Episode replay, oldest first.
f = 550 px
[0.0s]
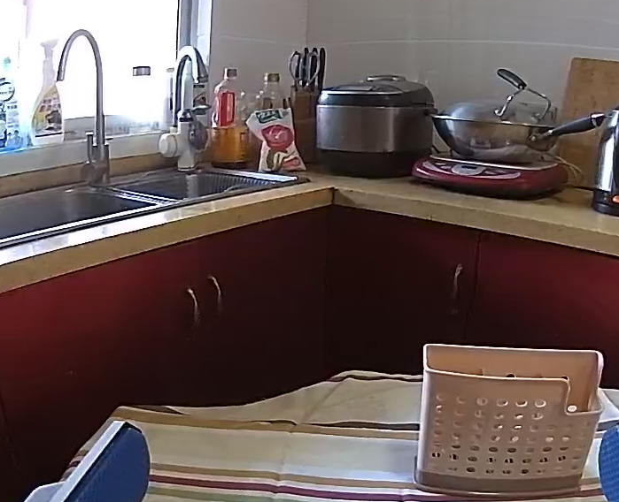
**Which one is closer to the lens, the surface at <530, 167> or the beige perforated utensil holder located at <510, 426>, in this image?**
the beige perforated utensil holder located at <510, 426>

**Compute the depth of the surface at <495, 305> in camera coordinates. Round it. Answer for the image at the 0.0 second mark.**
approx. 102 cm

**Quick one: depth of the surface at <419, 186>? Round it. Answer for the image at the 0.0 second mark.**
approx. 121 cm

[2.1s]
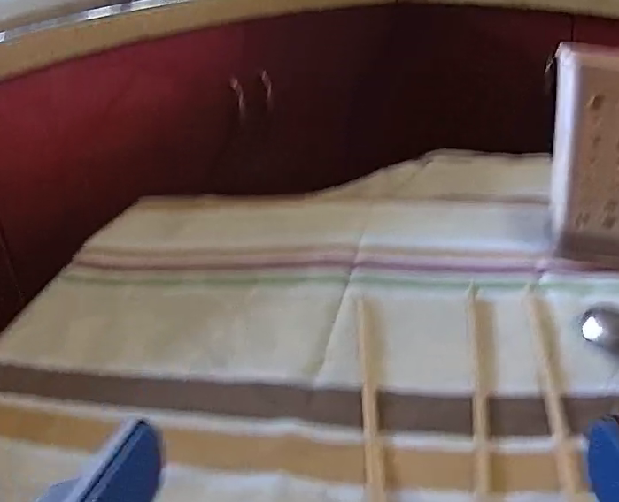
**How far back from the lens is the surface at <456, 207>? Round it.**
approx. 45 cm

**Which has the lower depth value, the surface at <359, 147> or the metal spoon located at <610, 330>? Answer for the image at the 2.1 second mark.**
the metal spoon located at <610, 330>

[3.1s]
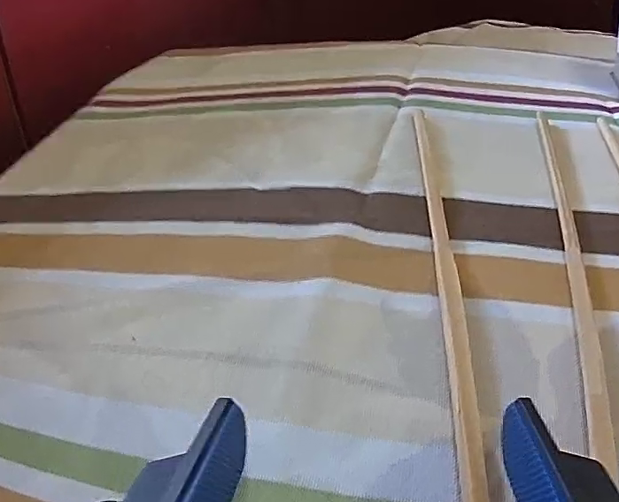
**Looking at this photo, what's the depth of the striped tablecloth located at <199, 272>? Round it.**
approx. 20 cm

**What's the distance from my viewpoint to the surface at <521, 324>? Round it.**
approx. 16 cm

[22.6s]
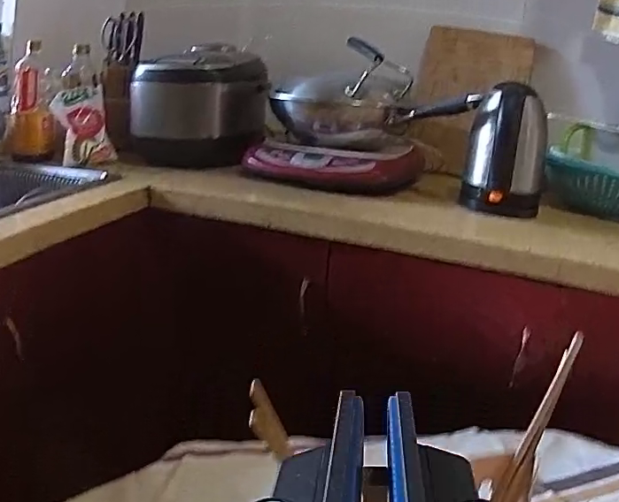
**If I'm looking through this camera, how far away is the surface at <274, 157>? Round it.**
approx. 101 cm

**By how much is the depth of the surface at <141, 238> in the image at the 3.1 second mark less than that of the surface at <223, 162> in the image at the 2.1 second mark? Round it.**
56 cm

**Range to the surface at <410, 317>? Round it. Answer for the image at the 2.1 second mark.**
approx. 32 cm

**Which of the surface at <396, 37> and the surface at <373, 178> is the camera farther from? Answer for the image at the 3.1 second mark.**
the surface at <396, 37>

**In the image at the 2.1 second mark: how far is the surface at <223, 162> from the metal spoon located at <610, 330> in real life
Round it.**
approx. 62 cm

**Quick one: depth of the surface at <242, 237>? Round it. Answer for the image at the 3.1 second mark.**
approx. 22 cm

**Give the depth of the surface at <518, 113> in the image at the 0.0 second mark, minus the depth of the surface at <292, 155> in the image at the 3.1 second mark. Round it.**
85 cm

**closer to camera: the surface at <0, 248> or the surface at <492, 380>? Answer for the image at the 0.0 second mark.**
the surface at <492, 380>

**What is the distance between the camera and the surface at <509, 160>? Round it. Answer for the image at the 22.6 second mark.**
approx. 87 cm

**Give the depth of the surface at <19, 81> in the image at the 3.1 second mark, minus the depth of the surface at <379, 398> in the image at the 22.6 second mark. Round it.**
-38 cm

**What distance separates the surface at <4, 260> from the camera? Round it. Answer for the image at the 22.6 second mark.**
approx. 66 cm

